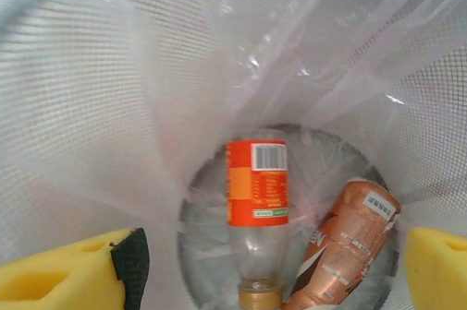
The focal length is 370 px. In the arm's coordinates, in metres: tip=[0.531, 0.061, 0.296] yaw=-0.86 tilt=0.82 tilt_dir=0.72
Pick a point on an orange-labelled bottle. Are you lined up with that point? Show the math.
Orange-labelled bottle: at (257, 198)
Spot straight below the gripper: (279, 249)
Error right in the image ≈ -0.018 m
Error up in the image ≈ 0.042 m
Image right, in the arm's axes = (cos(yaw), sin(yaw)) = (cos(-0.86), sin(-0.86)) = (0.652, -0.758)
Image up, in the arm's axes = (-sin(yaw), cos(yaw)) = (0.758, 0.652)
Move = error right × image right + error up × image up = -0.018 × (0.652, -0.758) + 0.042 × (0.758, 0.652) = (0.020, 0.041) m
Goal = tip + move = (0.531, 0.061) + (0.020, 0.041) = (0.551, 0.102) m
Distance to move = √(0.020² + 0.041²) = 0.046 m
Lined up (within 0.02 m)? 0.046 ≥ 0.02, so no
